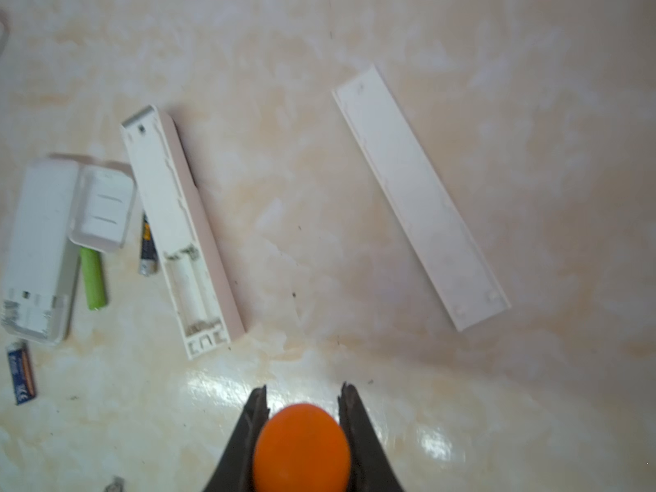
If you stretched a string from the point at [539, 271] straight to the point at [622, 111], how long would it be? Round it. Approximately 9 centimeters
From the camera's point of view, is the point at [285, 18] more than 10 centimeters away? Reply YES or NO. YES
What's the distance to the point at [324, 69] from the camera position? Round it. Approximately 18 centimeters
